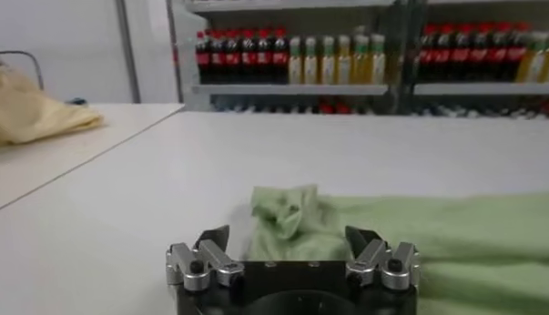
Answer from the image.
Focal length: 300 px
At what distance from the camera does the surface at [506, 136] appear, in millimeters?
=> 471
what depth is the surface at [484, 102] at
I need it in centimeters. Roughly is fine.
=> 149
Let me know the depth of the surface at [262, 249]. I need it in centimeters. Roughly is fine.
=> 24
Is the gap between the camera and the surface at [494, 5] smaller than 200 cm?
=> yes
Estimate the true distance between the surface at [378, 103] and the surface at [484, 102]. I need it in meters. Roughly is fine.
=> 0.54
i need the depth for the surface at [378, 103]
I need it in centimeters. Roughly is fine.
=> 145
